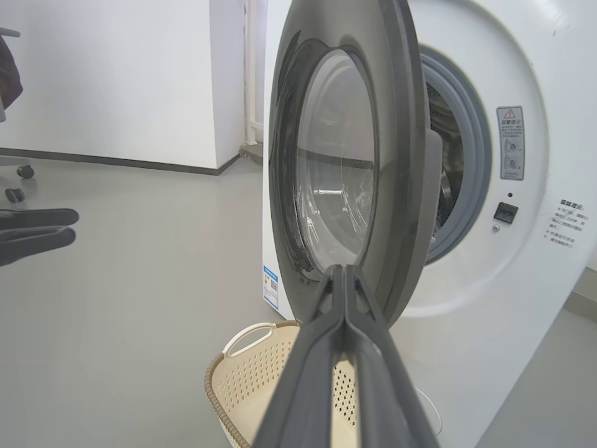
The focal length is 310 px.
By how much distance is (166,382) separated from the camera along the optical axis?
2.048 ft

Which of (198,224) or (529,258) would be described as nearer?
(529,258)

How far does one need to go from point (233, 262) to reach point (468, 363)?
0.768m

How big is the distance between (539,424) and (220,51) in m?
1.846

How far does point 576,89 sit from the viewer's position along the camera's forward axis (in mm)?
246

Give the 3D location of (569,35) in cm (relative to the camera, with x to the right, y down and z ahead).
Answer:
(24.2, -17.0, 24.0)

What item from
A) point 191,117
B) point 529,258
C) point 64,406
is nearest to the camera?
point 529,258

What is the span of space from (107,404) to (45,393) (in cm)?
12.1

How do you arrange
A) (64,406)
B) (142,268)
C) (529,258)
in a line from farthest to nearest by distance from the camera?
(142,268) > (64,406) > (529,258)

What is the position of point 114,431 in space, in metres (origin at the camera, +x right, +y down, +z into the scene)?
(-0.307, 0.346, 0.531)

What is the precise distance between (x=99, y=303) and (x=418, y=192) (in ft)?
2.925

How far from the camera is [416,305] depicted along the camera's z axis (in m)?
0.459

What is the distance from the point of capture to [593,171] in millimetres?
249

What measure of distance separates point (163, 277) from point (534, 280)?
0.903 metres

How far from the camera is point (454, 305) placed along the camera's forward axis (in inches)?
15.63

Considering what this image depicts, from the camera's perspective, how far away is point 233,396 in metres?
0.548

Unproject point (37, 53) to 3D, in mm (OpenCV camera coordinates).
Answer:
(-1224, -798, 1501)

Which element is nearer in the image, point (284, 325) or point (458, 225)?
point (458, 225)

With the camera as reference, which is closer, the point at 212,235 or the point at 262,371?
the point at 262,371

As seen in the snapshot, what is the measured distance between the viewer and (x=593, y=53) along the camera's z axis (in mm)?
230

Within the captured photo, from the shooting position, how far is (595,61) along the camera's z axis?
23.0cm

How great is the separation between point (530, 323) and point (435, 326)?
0.128 m

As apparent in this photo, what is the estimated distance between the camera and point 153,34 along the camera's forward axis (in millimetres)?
1510
